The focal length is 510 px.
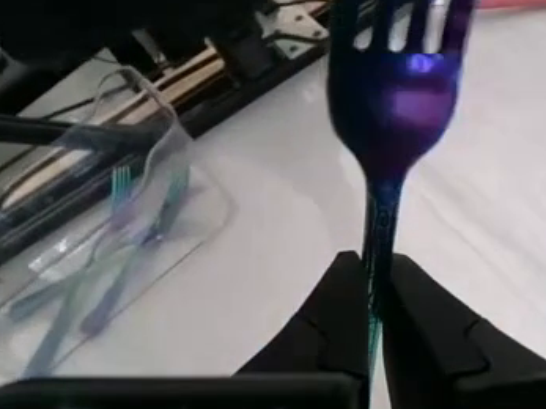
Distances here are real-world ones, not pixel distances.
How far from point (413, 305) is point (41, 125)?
0.530 metres

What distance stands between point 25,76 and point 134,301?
0.555 m

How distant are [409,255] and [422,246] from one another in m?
0.011

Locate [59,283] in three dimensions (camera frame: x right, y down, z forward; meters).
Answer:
(-0.206, 0.077, 0.521)

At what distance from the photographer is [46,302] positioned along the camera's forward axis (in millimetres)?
512

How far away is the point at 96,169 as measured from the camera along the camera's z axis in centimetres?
59.5

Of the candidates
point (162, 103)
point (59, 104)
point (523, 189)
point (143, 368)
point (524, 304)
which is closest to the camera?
point (524, 304)

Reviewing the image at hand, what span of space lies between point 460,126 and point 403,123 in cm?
35.2

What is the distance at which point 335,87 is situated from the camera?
9.2cm

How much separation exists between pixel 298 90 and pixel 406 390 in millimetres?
497

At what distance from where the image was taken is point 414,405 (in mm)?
74

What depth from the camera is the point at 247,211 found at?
0.463 m

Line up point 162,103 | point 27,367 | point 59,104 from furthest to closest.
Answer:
1. point 59,104
2. point 162,103
3. point 27,367

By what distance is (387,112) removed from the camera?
8.8 centimetres

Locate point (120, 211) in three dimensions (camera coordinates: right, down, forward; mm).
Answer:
(-156, 7, 548)

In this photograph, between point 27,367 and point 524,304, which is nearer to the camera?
point 524,304

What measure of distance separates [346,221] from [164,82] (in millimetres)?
373

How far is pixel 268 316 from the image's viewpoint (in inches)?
14.88

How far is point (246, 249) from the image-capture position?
17.10 inches

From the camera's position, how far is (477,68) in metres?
0.445

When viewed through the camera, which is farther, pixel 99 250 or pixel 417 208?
pixel 99 250

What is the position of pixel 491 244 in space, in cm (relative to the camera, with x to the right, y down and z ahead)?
(14.6, 2.7, 32.8)
